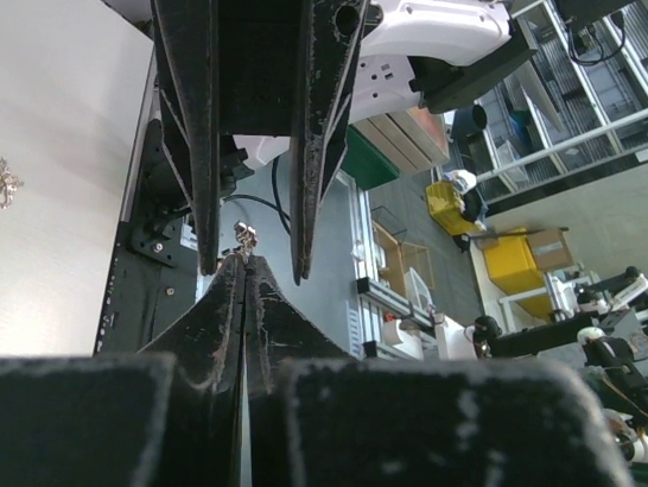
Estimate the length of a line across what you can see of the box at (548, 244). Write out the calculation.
True size ≈ 33.1 cm
Endpoints: (543, 230), (557, 269)
Size in pixels = √((557 − 543)² + (269 − 230)²) = 41 px
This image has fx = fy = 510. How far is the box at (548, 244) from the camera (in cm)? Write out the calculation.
Depth = focal length × true size / size in pixels = 510 × 33.1 / 41 = 411.7 cm
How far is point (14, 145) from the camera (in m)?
0.521
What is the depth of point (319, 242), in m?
0.900
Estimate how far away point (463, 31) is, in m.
0.396
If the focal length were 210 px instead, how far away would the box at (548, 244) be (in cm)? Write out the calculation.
Depth = focal length × true size / size in pixels = 210 × 33.1 / 41 = 169.5 cm
